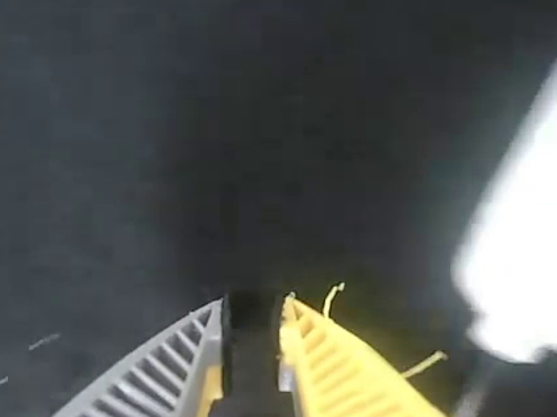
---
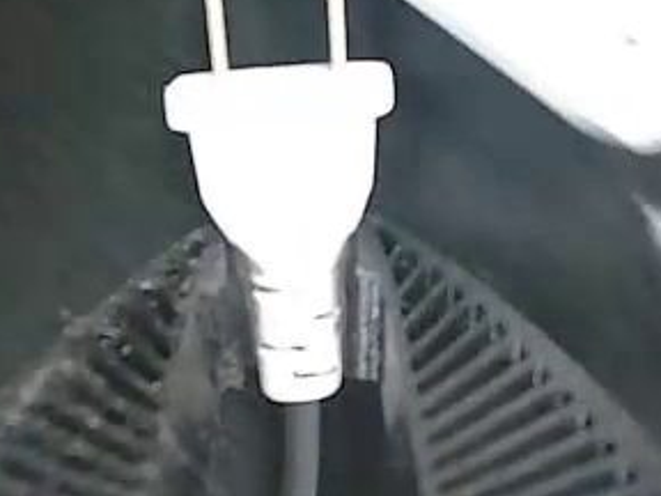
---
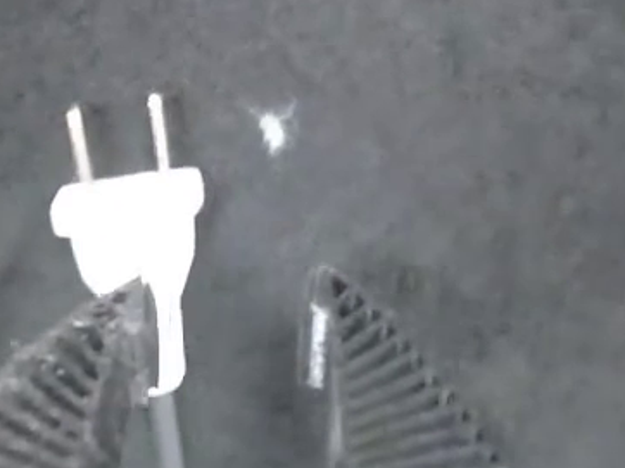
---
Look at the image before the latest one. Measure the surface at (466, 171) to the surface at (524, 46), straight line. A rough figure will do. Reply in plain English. The distance is about 1 inch.
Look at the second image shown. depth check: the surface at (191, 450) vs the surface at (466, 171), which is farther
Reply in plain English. The surface at (466, 171), it's more distant.
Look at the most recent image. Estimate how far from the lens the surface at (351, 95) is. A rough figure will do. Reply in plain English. 5 inches from the camera.
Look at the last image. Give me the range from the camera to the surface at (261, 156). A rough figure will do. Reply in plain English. 5 inches, roughly.
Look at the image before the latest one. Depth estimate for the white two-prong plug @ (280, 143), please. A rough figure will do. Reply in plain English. 4 inches, roughly.
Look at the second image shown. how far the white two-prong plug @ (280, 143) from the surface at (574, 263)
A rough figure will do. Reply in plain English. Roughly 2 inches in a straight line.
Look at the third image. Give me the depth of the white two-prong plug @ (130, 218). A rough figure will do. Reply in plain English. It's roughly 5 inches from the lens.
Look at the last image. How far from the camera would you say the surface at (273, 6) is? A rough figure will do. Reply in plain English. Roughly 5 inches.
